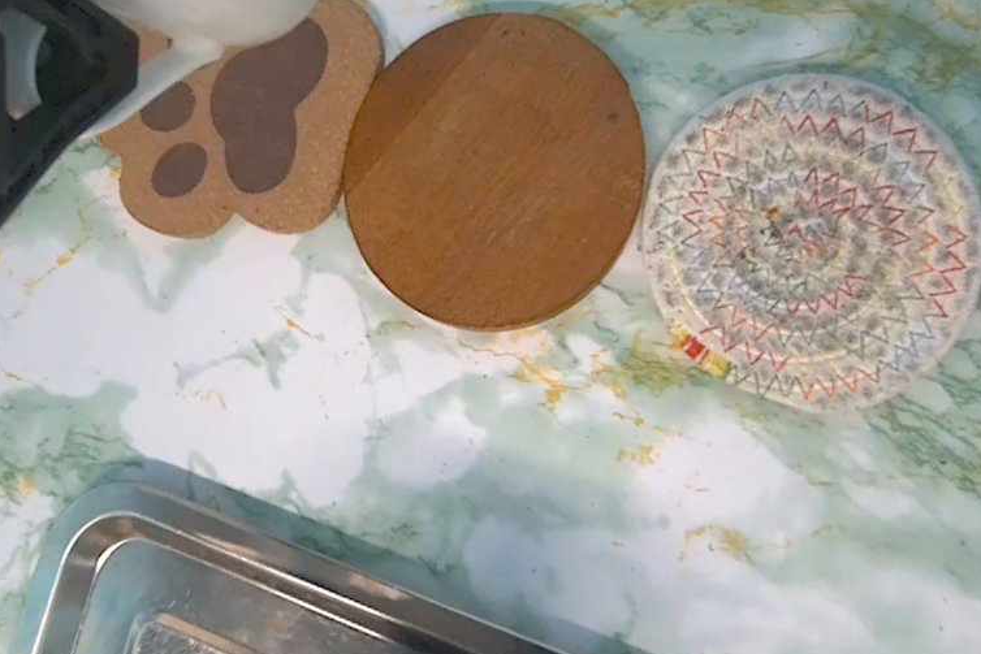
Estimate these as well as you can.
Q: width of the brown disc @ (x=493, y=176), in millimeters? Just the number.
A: 108
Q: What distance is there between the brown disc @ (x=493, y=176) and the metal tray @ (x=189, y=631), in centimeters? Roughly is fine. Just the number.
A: 19
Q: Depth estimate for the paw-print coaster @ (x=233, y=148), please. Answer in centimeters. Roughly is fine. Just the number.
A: 35
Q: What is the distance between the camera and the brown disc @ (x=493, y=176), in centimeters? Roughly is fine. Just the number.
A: 32
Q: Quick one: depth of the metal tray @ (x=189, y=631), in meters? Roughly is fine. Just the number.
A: 0.32
